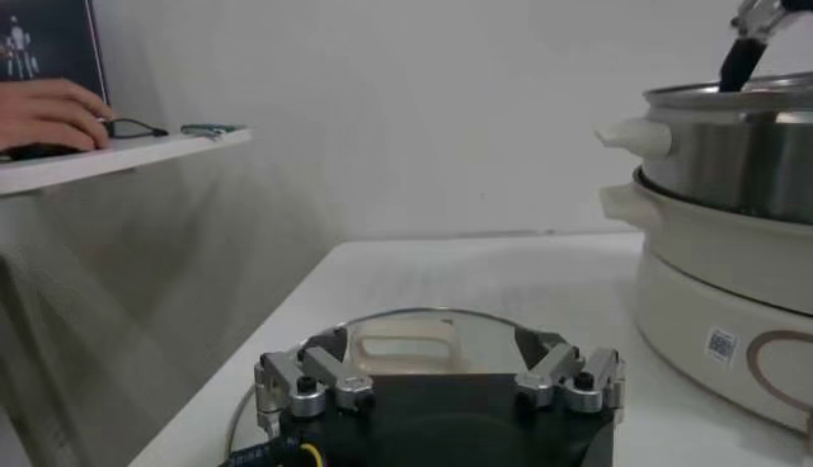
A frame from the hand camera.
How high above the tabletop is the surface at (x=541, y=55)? Its height is 268 mm.
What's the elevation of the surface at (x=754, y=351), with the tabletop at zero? It's 58 mm up.
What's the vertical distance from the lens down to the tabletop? It's 237 mm up.
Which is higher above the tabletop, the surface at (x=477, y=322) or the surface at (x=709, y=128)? The surface at (x=709, y=128) is higher.
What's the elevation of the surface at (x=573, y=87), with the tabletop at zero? Its height is 222 mm.
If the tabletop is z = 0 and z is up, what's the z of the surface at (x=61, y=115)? Its height is 242 mm.
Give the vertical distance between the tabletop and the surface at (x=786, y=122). It's 203 mm up.
